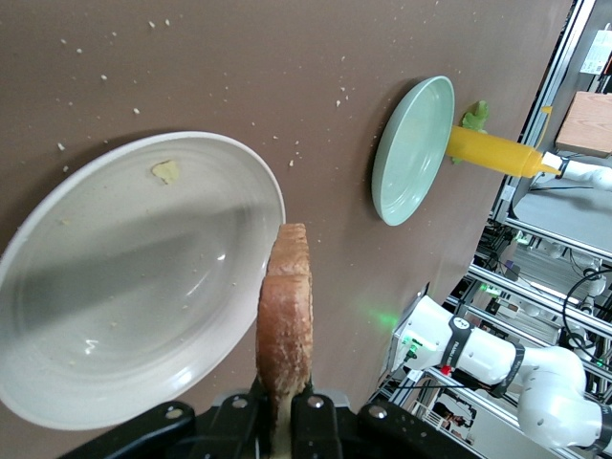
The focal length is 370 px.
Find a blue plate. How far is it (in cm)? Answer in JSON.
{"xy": [417, 131], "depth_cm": 49.5}
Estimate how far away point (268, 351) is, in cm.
12.0
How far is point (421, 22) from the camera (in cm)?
40.1
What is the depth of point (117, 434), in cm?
10.0
